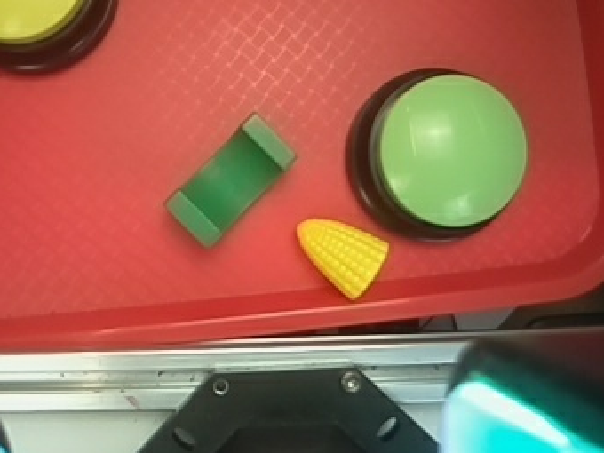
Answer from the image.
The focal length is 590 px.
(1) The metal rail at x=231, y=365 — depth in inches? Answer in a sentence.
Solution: The distance between the lens and the metal rail at x=231, y=365 is 11.1 in.
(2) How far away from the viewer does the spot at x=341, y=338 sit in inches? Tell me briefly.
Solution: The spot at x=341, y=338 sits 11.5 in from the camera.
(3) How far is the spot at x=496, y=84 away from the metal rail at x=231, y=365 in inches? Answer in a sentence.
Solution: Measured point to point, the spot at x=496, y=84 and the metal rail at x=231, y=365 are 7.9 in apart.
